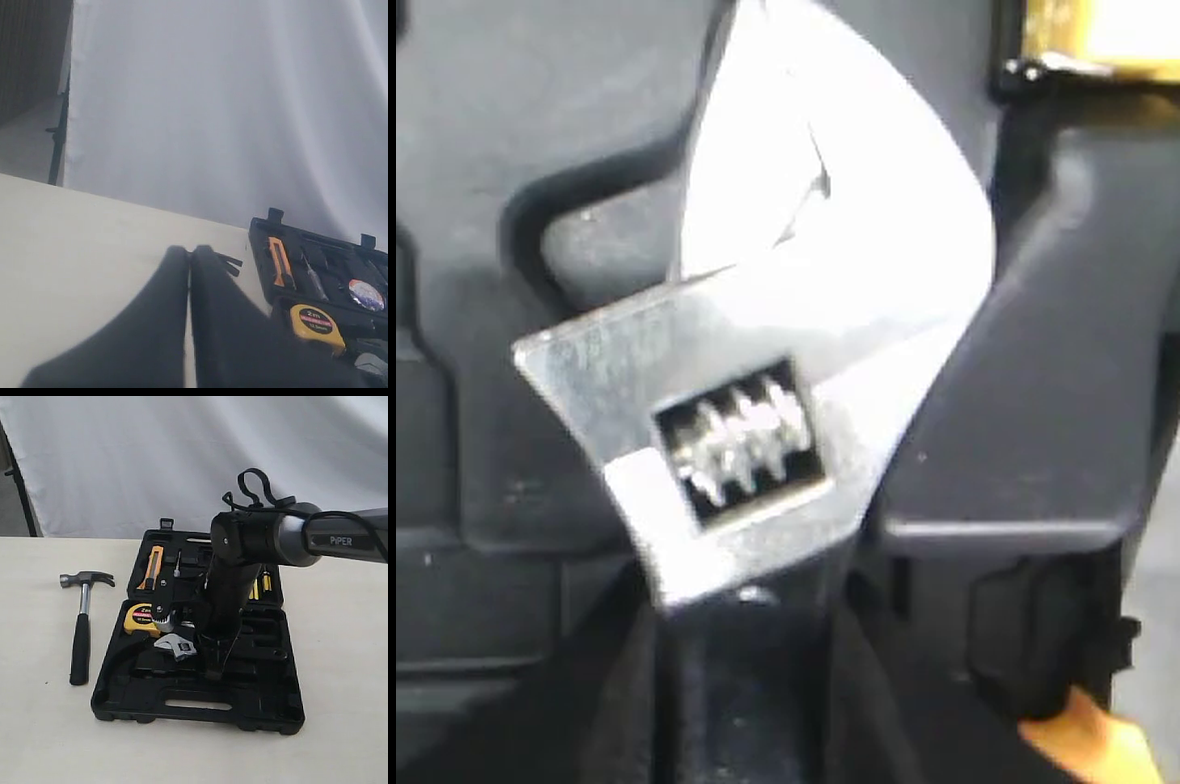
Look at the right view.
Input: If I'm the end effector, what's the offset to the wrench located at <759, 368> from my fingertips (centimetres)?
Output: Right 0.2 cm, then up 4.4 cm, then back 1.0 cm
